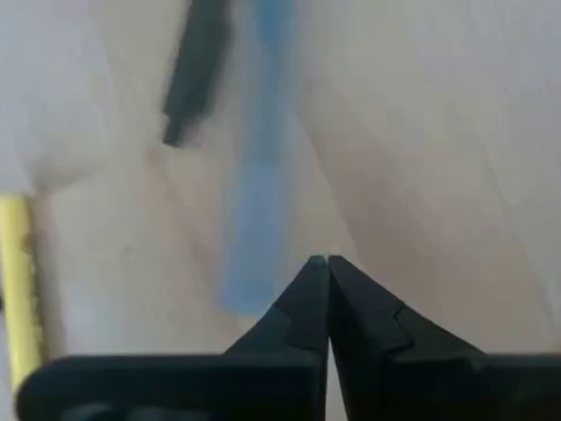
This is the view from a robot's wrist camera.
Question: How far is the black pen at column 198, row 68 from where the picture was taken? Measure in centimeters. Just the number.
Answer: 12.1

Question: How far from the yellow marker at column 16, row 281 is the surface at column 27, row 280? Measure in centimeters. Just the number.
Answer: 0.3

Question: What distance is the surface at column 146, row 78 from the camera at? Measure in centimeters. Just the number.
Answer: 12.4

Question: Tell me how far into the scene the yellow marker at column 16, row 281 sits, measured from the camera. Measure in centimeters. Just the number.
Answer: 13.0

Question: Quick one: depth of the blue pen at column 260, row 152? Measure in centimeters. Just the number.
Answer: 12.1

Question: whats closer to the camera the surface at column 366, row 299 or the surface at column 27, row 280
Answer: surface at column 366, row 299

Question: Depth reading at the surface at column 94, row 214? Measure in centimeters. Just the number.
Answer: 13.2

